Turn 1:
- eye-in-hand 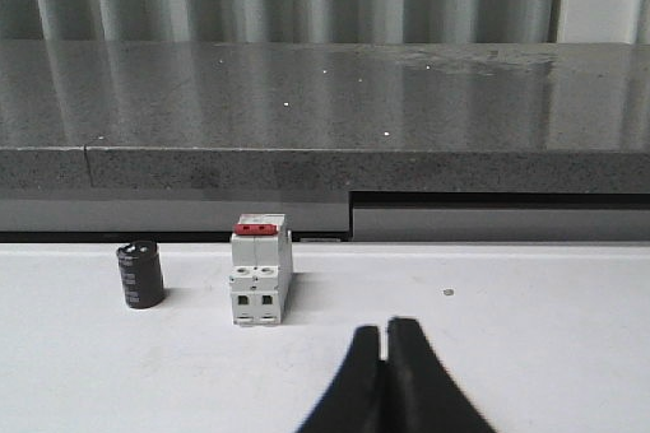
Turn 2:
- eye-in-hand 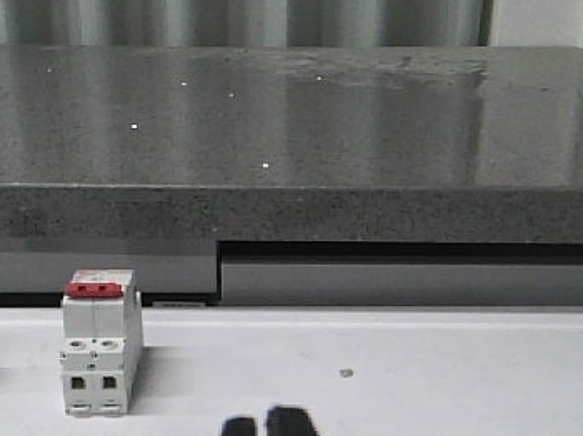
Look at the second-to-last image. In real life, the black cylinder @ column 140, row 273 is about 5.3 cm long.
